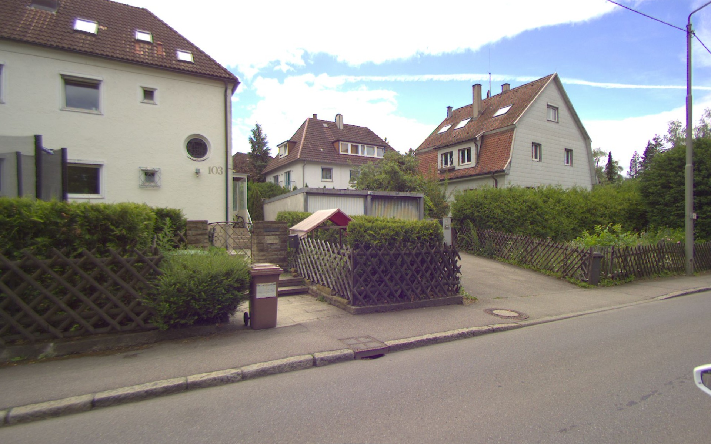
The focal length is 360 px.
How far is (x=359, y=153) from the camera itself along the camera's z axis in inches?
1426

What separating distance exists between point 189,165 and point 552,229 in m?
15.1

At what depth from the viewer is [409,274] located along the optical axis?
289 inches

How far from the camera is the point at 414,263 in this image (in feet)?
23.4

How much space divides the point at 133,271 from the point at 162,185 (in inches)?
407

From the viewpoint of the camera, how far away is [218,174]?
579 inches

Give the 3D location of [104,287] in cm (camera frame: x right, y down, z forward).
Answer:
(-331, 79, 475)

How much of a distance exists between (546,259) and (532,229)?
12.6ft

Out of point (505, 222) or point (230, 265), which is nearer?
point (230, 265)

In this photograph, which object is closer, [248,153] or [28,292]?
[28,292]

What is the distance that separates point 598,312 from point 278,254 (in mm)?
7059

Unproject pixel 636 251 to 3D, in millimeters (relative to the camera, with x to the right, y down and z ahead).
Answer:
(8486, 775, 11127)

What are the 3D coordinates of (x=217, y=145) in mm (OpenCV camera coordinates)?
(-5673, -3080, 14675)

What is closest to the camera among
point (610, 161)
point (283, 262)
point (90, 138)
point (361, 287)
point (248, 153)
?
point (361, 287)

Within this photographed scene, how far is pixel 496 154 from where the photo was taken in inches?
949

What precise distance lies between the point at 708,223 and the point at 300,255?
17.5 metres

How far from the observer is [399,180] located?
2142 centimetres

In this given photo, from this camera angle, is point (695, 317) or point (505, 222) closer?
point (695, 317)

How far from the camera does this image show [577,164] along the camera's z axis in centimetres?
2857

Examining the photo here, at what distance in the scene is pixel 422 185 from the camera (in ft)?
68.1

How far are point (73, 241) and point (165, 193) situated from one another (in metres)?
9.97

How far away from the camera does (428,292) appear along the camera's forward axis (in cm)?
724

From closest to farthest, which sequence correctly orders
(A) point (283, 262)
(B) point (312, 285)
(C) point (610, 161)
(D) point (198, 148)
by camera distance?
(B) point (312, 285) → (A) point (283, 262) → (D) point (198, 148) → (C) point (610, 161)
